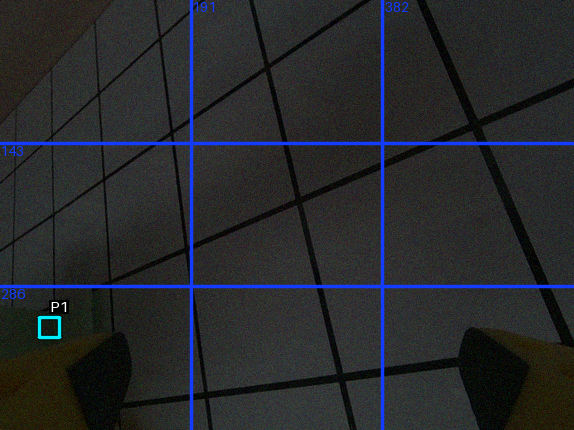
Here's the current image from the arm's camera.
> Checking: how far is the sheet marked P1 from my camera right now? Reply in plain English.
The estimated depth of the sheet marked P1 from the camera is 14 inches.
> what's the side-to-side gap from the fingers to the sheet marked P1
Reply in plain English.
The left/right gap between the gripper fingers and the sheet marked P1 measures 9 inches to the left.
